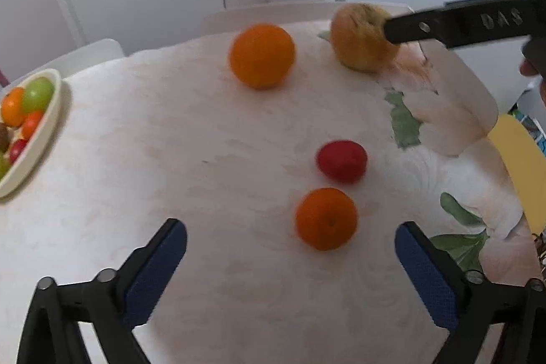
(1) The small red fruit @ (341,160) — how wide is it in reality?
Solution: My estimate is 34 millimeters.
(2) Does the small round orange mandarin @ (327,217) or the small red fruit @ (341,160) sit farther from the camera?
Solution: That's the small red fruit.
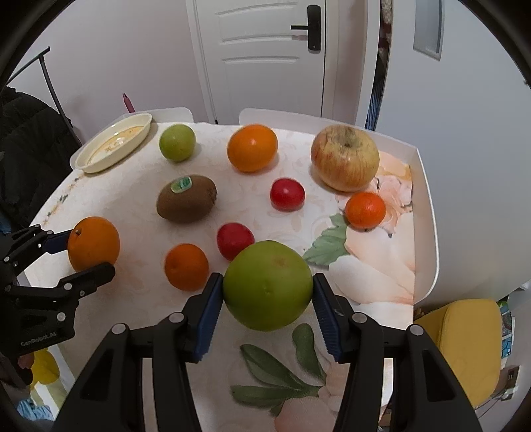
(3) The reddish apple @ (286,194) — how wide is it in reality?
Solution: My estimate is 33 millimeters.
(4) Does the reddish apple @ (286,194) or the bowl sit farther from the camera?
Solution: That's the bowl.
